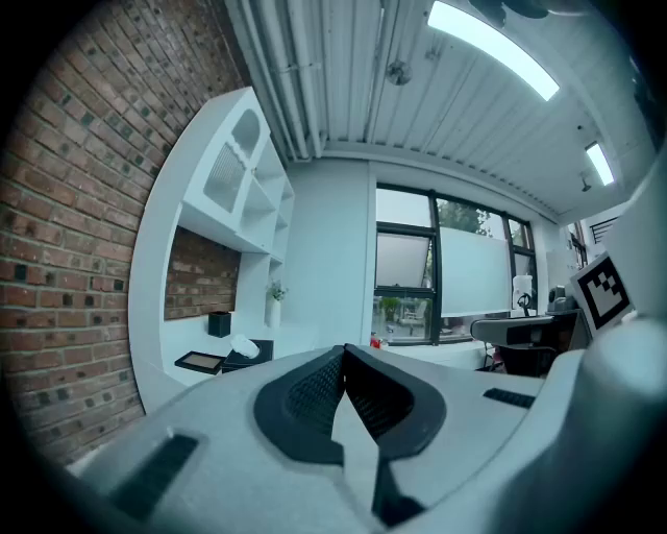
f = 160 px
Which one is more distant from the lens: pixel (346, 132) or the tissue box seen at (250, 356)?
pixel (346, 132)

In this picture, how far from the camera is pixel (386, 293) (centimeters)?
186 cm

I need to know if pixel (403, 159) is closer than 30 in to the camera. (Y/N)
N

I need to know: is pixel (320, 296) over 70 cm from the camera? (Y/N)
Y

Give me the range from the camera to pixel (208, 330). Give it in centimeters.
64 cm

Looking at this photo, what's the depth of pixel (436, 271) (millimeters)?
1900 mm

